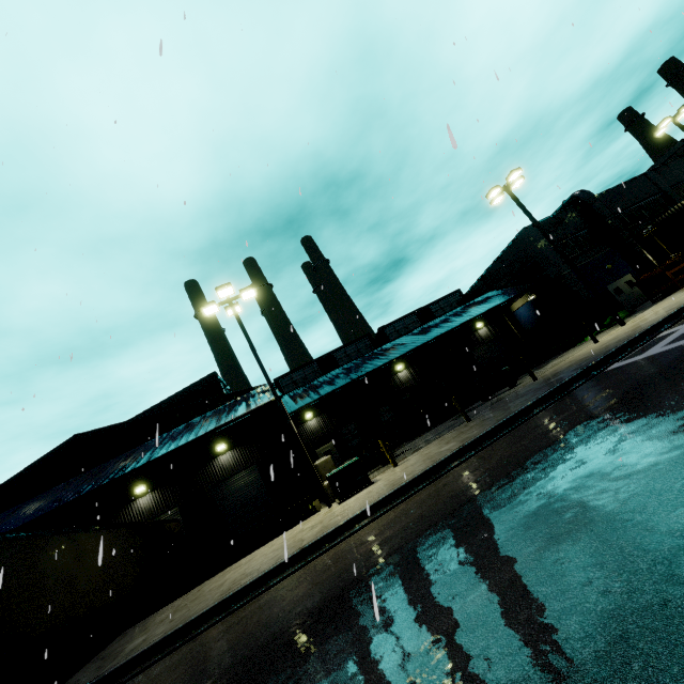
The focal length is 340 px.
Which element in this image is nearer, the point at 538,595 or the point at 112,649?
the point at 538,595

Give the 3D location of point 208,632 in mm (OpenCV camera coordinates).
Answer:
(-2752, 6002, 7074)

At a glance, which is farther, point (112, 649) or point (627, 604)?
point (112, 649)

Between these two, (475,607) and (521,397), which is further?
(521,397)

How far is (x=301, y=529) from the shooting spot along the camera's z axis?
11523 millimetres

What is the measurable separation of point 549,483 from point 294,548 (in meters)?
6.85

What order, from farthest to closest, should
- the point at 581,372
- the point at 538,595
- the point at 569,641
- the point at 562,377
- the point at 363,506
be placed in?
the point at 562,377 → the point at 581,372 → the point at 363,506 → the point at 538,595 → the point at 569,641

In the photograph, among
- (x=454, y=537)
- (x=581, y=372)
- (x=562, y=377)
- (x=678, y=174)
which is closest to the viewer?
(x=454, y=537)

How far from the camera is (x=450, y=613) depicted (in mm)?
3230

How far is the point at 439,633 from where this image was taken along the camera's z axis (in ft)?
10.0

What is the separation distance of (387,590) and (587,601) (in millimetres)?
2622

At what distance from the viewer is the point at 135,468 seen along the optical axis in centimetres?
1548

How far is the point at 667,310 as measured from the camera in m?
13.6

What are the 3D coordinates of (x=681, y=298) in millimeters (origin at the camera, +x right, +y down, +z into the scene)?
(14658, -1870, 14773)

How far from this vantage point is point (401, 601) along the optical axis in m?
3.96

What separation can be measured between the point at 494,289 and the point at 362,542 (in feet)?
110

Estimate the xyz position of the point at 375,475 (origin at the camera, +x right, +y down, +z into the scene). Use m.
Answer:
(1.60, 6.34, 16.30)

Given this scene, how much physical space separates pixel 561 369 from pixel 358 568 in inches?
496

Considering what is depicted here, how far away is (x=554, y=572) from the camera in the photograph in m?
2.99

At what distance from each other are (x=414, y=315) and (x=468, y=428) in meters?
25.2

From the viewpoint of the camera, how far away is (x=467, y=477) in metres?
7.48

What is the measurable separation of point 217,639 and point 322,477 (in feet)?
35.4

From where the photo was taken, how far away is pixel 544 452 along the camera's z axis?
620cm
